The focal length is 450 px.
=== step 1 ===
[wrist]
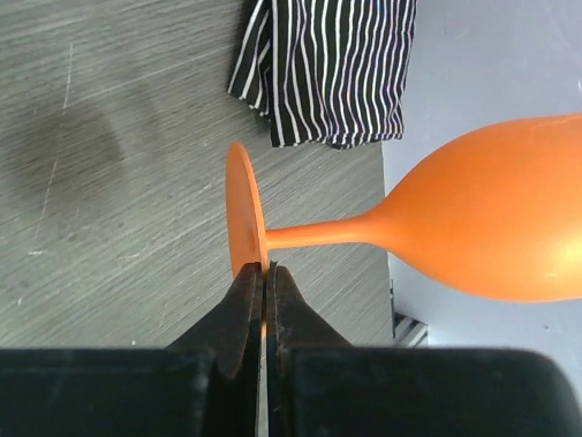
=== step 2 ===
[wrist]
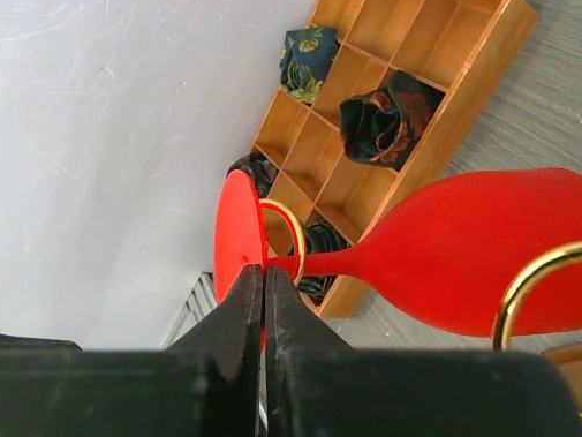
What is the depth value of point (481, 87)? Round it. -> Maybe 0.41 metres.
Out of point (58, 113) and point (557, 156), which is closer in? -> Should be point (557, 156).
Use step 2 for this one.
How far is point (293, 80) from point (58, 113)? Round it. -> I get 0.29 metres.
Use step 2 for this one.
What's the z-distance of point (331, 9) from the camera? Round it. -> 0.57 metres, roughly.
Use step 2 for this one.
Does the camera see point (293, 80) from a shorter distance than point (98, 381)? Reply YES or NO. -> NO
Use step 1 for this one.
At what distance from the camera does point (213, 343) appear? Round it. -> The camera is 0.08 metres from point (213, 343).
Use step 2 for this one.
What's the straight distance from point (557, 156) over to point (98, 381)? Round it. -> Roughly 0.41 metres.
